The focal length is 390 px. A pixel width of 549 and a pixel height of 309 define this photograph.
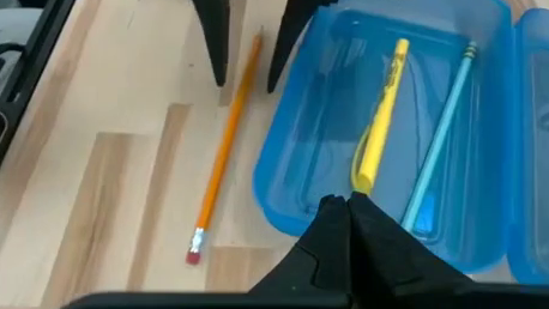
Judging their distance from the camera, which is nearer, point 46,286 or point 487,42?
point 46,286

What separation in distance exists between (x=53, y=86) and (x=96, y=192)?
9.7 cm

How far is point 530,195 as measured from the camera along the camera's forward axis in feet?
0.77

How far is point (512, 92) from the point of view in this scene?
261mm

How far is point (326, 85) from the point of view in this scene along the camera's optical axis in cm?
28.6

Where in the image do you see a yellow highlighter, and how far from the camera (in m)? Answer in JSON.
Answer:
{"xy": [378, 120], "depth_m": 0.255}

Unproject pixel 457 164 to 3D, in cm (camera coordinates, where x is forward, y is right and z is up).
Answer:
(25.2, 12.3, -0.7)

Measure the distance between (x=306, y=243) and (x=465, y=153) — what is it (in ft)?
0.72

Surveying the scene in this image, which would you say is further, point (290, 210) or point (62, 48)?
point (62, 48)

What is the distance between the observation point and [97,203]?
9.65 inches

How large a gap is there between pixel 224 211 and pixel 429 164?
0.444ft

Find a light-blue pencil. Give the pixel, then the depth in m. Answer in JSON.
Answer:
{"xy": [442, 126], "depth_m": 0.264}

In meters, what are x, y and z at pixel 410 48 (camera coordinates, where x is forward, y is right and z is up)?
(0.301, 0.108, 0.084)

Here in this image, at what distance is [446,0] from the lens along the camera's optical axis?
0.957 ft

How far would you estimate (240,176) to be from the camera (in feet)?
0.83

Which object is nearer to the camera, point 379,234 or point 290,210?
point 379,234

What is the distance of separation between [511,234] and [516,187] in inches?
1.26

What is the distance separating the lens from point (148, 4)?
33.2 cm

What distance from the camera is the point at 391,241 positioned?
7.5 centimetres
